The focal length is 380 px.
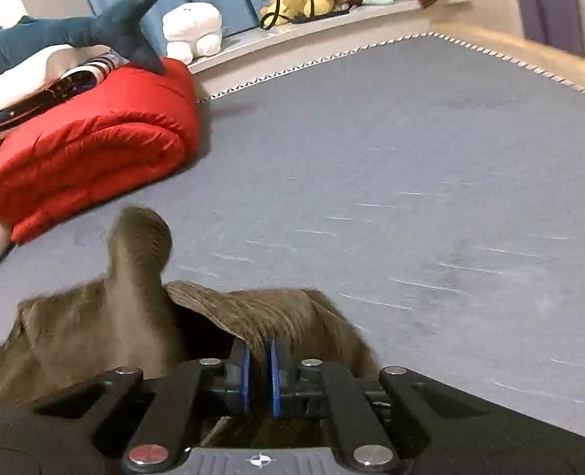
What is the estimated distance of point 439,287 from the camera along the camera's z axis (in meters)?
0.358

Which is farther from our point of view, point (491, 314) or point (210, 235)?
point (210, 235)

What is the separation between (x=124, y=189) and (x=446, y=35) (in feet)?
3.849

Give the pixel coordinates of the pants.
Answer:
[256,316]

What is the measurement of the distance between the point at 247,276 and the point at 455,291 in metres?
0.246

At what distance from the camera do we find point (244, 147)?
815mm

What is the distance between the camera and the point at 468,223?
0.414 meters

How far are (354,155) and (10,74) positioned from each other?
2.952ft

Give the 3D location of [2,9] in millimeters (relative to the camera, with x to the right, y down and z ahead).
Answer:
(-1056, -884, 915)

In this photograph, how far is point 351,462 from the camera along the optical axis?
5.7 centimetres

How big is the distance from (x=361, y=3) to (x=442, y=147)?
1069 millimetres

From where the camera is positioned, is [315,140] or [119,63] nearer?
[315,140]

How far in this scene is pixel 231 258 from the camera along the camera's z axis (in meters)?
0.503

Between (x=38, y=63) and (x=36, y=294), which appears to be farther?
(x=38, y=63)

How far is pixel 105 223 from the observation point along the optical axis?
0.751 m

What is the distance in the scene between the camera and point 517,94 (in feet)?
2.132

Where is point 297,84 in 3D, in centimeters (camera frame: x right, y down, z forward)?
(2.0, -47.8, 112.0)

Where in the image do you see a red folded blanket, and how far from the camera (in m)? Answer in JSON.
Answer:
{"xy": [98, 143], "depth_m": 0.737}

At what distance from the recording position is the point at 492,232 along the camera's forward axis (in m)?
0.390
